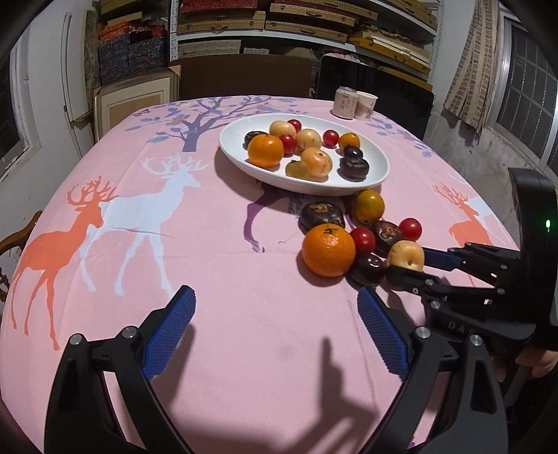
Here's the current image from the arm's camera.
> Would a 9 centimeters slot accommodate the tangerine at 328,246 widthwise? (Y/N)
Y
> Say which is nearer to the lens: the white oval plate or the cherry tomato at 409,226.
the cherry tomato
